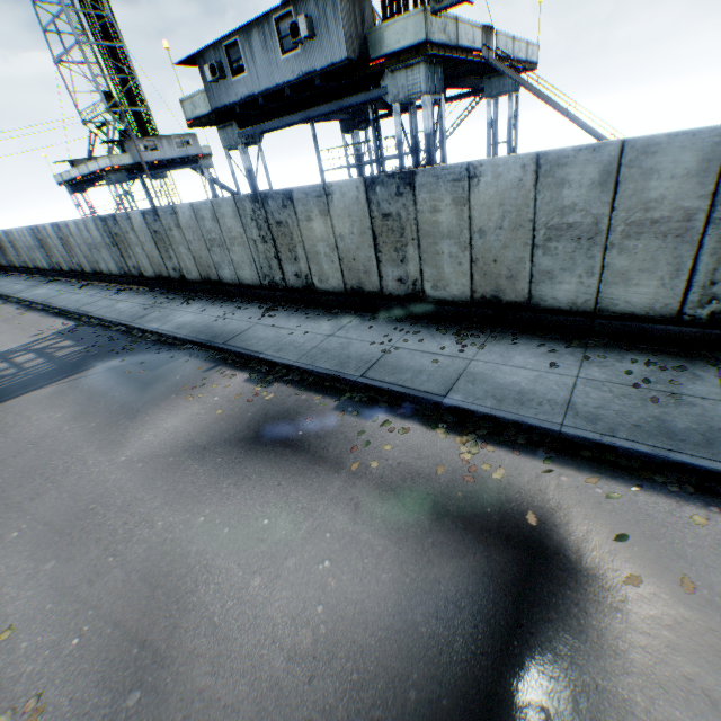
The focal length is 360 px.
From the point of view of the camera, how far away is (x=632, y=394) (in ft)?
18.5

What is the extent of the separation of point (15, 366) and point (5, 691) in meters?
11.7

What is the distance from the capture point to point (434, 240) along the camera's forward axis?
8078 mm

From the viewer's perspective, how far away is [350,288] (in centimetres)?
1021

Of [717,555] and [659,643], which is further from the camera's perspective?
[717,555]

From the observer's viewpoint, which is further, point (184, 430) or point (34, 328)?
point (34, 328)

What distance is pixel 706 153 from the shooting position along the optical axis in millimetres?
5121

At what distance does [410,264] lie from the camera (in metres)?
8.72

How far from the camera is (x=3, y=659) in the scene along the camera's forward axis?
403 centimetres

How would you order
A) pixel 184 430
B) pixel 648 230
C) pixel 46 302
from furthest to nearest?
pixel 46 302 > pixel 184 430 > pixel 648 230

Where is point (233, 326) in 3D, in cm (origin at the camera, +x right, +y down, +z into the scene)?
(-393, -106, 1117)

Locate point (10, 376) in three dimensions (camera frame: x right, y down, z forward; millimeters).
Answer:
(-10908, 509, 11242)

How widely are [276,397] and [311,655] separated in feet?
15.8

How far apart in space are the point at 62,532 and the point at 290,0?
14.4 m

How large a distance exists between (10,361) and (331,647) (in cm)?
1509

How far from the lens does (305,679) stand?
3408mm

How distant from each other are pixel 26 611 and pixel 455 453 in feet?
19.5

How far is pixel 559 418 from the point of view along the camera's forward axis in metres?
5.47

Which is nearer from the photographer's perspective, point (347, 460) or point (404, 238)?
point (347, 460)

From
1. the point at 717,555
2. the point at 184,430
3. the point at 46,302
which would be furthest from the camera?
the point at 46,302

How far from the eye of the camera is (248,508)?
5.26m

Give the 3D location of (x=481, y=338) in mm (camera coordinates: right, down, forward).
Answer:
(2665, -483, 7934)

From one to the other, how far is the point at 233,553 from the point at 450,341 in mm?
5753
